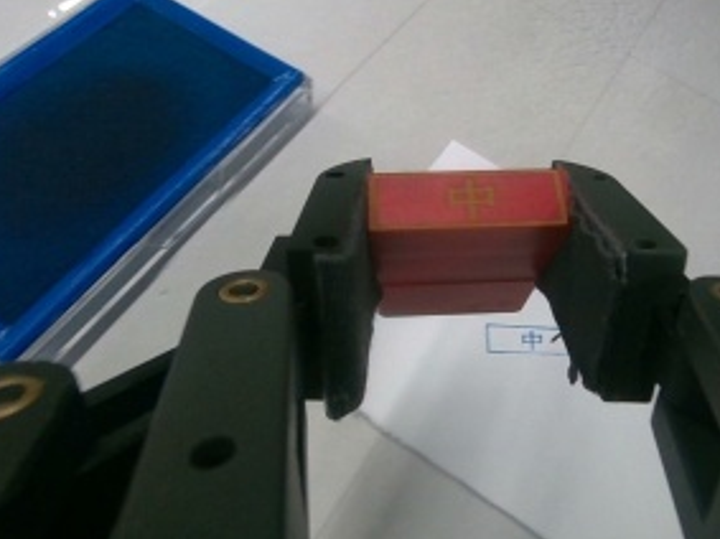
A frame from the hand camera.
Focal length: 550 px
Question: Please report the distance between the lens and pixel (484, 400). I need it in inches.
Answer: Close to 6.7in.

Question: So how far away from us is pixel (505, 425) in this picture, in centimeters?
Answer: Estimated at 16.8cm.

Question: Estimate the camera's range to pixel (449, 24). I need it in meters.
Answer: The camera is 0.246m from pixel (449, 24).

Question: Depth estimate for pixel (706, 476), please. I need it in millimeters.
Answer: Approximately 67mm.

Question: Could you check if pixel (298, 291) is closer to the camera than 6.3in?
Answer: yes

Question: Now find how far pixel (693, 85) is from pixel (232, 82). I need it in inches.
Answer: It comes to 8.0in.

